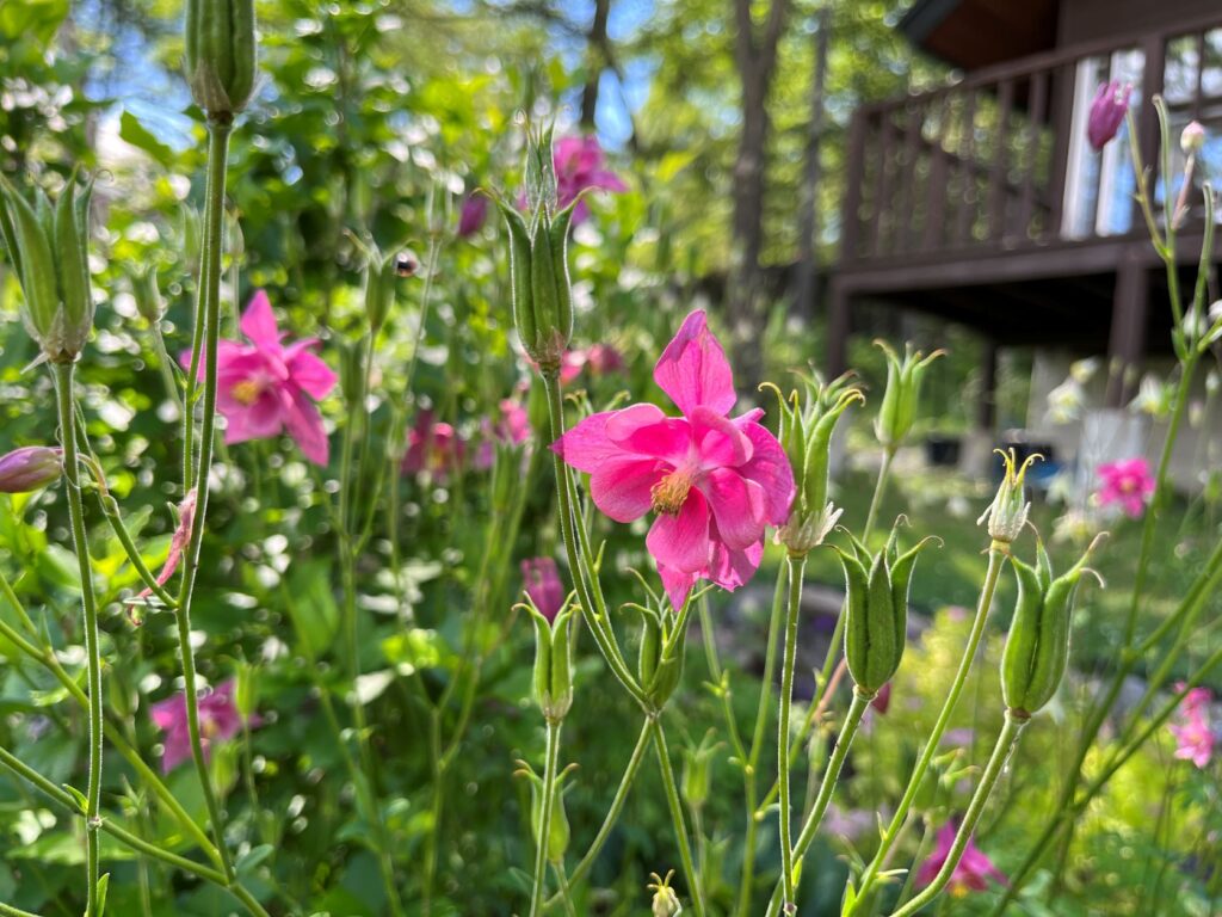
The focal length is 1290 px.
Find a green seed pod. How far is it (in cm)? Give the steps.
Pixel: (1038, 633)
Endpoints: (1022, 717), (1042, 543)
Span in the image = √((1042 − 1022)² + (717 − 543)²) = 175 px
True span ≈ 2.7 cm
Depth = focal length × true span ÷ span in the image = 1290 × 2.7 ÷ 175 = 19.9 cm
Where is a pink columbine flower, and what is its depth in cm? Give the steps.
Pixel: (690, 468)
Endpoints: (662, 351), (728, 589)
Span in the image = √((728 − 662)² + (589 − 351)²) = 247 px
True span ≈ 4.1 cm
Depth = focal length × true span ÷ span in the image = 1290 × 4.1 ÷ 247 = 21.4 cm
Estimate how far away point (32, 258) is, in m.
0.18
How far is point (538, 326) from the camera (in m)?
0.20
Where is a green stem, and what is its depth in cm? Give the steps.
Pixel: (205, 462)
Endpoints: (211, 119), (230, 878)
Span in the image = √((230 − 211)² + (878 − 119)²) = 759 px
True span ≈ 11.2 cm
Depth = focal length × true span ÷ span in the image = 1290 × 11.2 ÷ 759 = 19.0 cm
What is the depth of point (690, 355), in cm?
21.0
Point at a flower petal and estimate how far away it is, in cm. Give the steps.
Pixel: (696, 368)
Endpoints: (684, 319), (717, 412)
Span in the image = √((717 − 684)² + (412 − 319)²) = 99 px
True span ≈ 1.6 cm
Depth = focal length × true span ÷ span in the image = 1290 × 1.6 ÷ 99 = 20.8 cm
